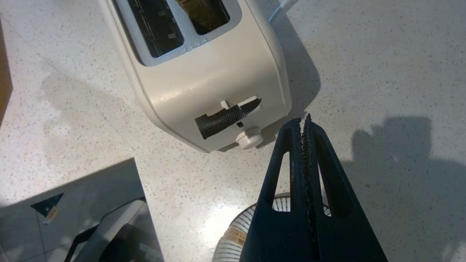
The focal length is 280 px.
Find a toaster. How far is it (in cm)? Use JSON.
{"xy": [207, 75], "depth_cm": 22.4}
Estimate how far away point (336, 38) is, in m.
0.40
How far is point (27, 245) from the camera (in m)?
1.28
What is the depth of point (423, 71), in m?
0.38
